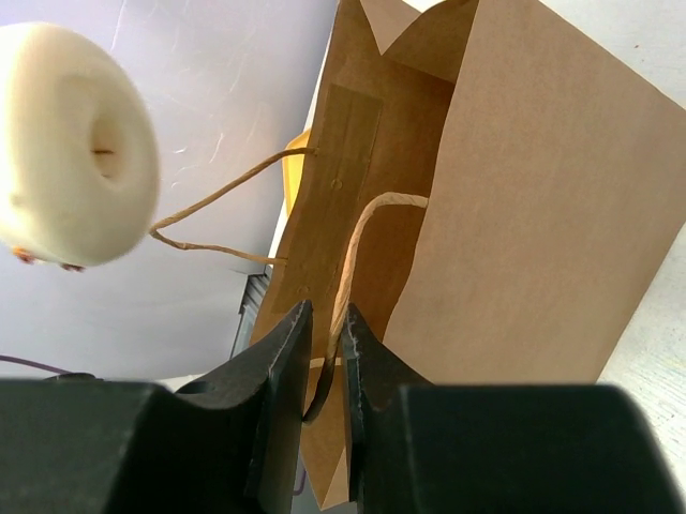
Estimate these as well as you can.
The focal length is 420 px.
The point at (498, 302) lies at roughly 23 centimetres from the camera.
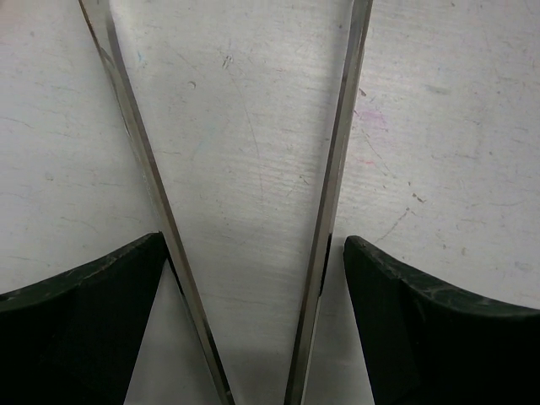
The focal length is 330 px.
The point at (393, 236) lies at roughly 16 centimetres from the camera.
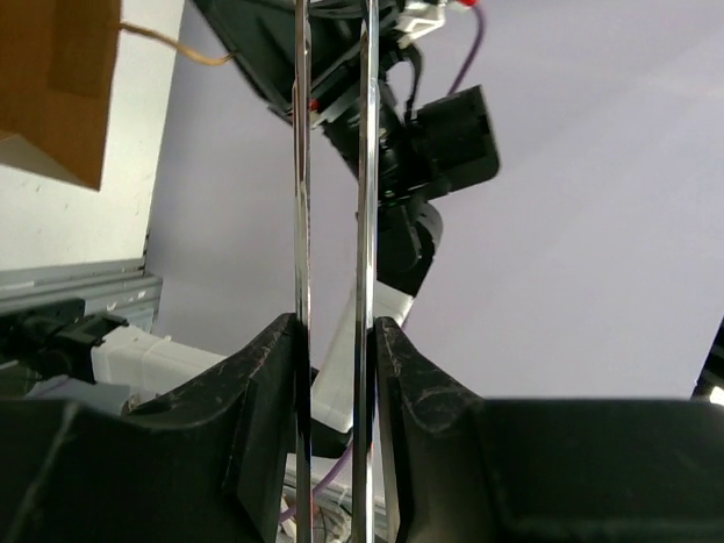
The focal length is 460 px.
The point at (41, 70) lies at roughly 26 centimetres from the camera.
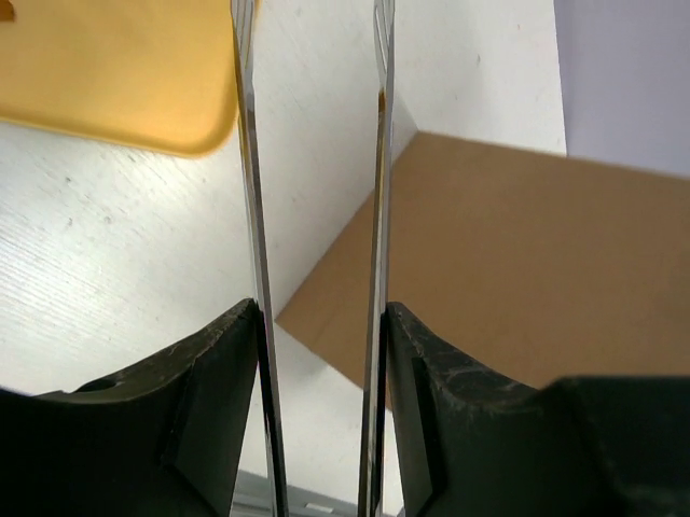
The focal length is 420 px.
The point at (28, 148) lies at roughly 24 centimetres from the camera.
